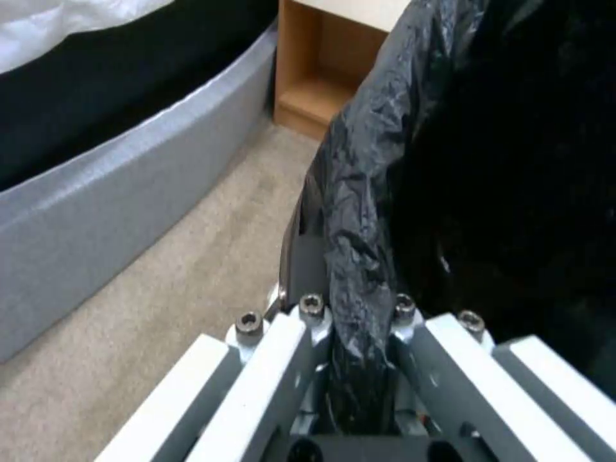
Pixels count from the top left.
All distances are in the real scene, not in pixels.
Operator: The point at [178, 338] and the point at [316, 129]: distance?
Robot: It comes to 23.2 inches.
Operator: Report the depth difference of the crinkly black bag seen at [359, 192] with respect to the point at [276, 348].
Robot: The crinkly black bag seen at [359, 192] sits 1.2 inches further back.
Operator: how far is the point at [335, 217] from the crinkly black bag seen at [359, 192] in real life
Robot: Roughly 0.4 inches.
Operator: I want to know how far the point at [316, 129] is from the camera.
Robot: Roughly 36.5 inches.
